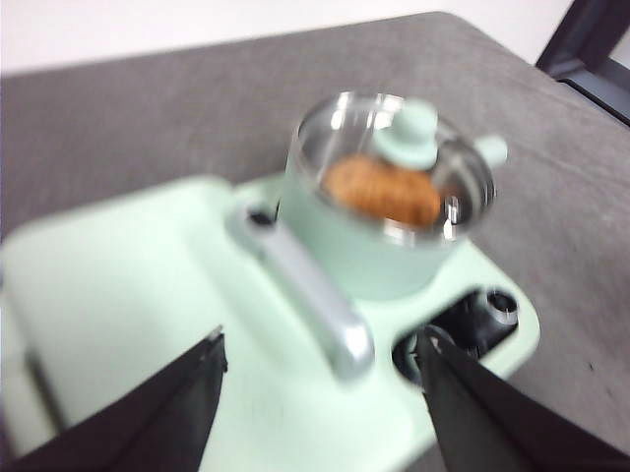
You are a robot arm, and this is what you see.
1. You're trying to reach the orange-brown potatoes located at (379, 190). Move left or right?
Right for the orange-brown potatoes located at (379, 190).
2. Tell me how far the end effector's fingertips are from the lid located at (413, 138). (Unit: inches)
Looks like 9 inches.
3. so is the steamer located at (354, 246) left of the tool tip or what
no
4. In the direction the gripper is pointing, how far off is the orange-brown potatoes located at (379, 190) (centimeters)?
Roughly 21 centimeters.
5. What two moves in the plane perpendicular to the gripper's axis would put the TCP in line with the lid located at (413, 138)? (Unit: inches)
Go 2 inches right and 1 inch up.
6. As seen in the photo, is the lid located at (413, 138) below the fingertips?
No.
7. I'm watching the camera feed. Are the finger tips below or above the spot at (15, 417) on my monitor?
The finger tips appear above the spot at (15, 417) in the picture.
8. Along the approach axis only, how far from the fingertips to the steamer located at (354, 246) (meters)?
0.17 meters along the approach axis.
